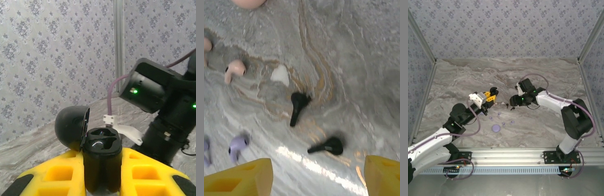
- Which of the two, pixel (226, 44) or the small white fleck at (280, 74), is further from the camera?
= pixel (226, 44)
- Which of the two, pixel (302, 0) or pixel (241, 85), is further from the camera?
= pixel (241, 85)
- What's the depth to pixel (263, 136)? I need it in millimeters. Digits only.
= 184
- What distance is there between pixel (302, 0) and the small white fleck at (280, 74)? I need it in millimeters. Digits only.
= 69
- i need the depth for pixel (282, 40)
I need it in millimeters. Digits only.
= 170
- Depth estimate for pixel (288, 26), please. I need it in millimeters. Digits only.
= 166
